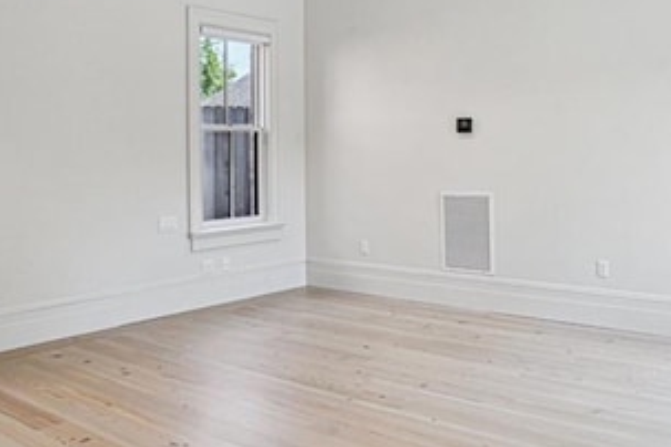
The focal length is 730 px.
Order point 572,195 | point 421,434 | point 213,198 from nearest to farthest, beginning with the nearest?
1. point 421,434
2. point 572,195
3. point 213,198

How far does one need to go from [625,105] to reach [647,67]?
28 centimetres

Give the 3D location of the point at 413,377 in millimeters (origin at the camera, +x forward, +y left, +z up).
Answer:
(4016, -431, -821)

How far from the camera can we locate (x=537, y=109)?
512 cm

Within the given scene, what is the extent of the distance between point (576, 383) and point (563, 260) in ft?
4.85

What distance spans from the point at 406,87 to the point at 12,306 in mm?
3218

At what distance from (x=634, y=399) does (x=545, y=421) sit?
21.7 inches

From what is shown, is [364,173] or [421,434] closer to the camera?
[421,434]

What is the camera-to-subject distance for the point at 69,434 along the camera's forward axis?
3444 millimetres

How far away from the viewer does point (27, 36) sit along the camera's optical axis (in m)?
4.83

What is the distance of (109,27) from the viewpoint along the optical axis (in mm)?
5233

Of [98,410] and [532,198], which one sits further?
[532,198]

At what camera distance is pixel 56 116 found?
501cm

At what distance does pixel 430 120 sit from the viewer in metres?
5.81

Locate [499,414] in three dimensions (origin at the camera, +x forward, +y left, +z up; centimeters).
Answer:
(339, -76, -87)

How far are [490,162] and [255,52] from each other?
7.67 ft

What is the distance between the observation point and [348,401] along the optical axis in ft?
12.1

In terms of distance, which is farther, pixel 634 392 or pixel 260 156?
pixel 260 156

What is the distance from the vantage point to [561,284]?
5094 millimetres

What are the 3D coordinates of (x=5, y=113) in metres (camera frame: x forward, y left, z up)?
(4.76, 2.01, 0.69)

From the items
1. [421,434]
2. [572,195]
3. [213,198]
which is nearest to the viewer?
[421,434]

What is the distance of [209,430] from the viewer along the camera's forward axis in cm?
341

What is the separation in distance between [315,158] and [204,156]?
107 centimetres
